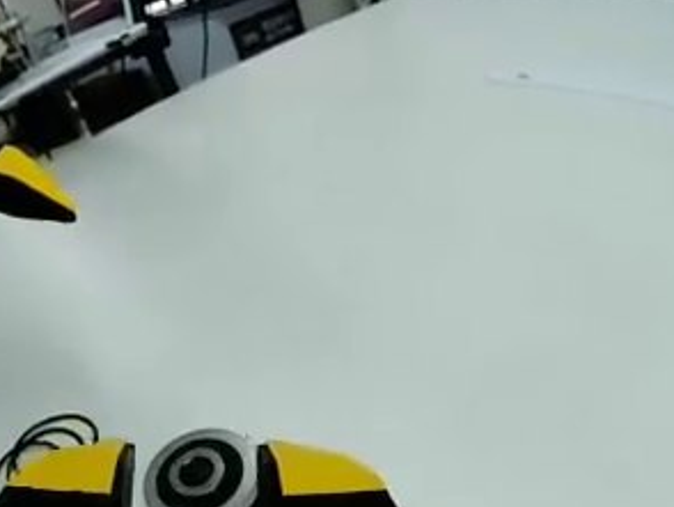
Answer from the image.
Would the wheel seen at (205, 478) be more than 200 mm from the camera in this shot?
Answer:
No
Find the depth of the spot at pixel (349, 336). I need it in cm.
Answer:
About 22.4 cm from the camera.
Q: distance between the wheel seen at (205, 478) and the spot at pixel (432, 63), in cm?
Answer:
Straight line: 52.2 cm.
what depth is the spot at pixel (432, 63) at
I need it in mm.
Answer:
Somewhere near 546 mm.
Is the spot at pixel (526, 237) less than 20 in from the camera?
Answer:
Yes
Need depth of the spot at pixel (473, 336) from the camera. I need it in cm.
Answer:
Looks like 21.1 cm.
